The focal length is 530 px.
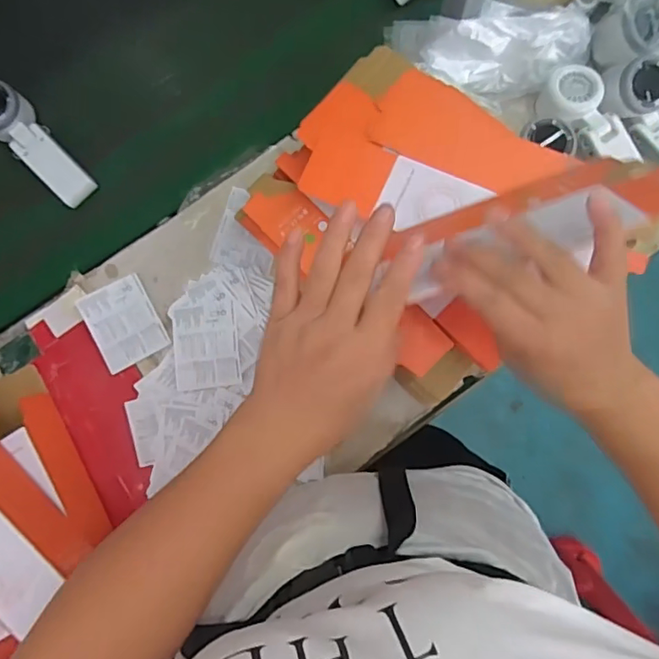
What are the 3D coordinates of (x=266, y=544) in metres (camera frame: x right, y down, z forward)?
(-0.047, 0.157, 0.407)

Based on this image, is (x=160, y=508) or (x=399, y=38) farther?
(x=399, y=38)

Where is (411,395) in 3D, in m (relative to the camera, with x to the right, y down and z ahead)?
(0.083, 0.065, 0.554)

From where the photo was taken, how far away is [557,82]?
547mm

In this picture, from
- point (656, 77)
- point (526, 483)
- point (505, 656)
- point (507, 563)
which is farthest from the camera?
point (526, 483)

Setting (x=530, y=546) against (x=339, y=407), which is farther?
(x=530, y=546)

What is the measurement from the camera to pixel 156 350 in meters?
0.581

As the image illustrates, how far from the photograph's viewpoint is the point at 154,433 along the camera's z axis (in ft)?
1.886

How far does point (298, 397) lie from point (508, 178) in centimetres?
25.5

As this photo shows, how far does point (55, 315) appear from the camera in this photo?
58.5 centimetres

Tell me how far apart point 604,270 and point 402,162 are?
0.658 feet

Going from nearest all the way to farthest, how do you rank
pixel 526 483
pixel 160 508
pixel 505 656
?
pixel 505 656 < pixel 160 508 < pixel 526 483

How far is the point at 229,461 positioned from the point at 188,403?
0.894 ft

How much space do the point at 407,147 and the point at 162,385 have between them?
1.160 ft

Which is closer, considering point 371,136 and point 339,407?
point 339,407

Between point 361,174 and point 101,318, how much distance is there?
1.064 feet

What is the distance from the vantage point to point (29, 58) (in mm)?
621

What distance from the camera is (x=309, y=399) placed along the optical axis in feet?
1.042

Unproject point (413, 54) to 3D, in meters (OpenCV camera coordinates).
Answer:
(0.091, -0.300, 0.557)

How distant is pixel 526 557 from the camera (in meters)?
0.431

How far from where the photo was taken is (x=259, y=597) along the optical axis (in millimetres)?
378

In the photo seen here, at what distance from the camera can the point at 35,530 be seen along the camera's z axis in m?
0.477

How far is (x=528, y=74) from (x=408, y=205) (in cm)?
25.4
